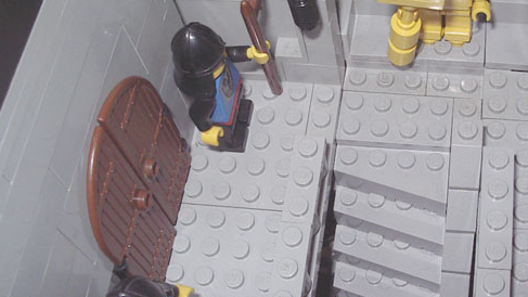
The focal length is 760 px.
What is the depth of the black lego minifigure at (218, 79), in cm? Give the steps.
Edge pixels: (210, 28), (210, 147)
Physical size ≈ 3.1 cm
Size in the image = 147 − 28 = 119 px
Distance = focal length × physical size ÷ size in the image = 760 × 3.1 ÷ 119 = 19.8 cm
